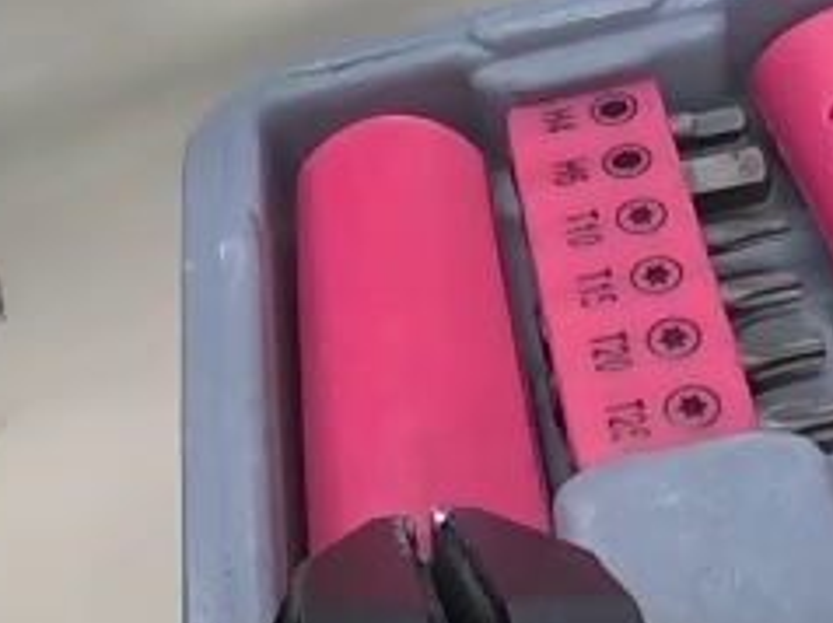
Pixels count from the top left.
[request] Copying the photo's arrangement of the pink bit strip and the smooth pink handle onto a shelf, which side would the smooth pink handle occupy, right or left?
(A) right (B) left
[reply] (B) left
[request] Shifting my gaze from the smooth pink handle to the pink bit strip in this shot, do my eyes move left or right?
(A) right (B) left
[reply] (A) right
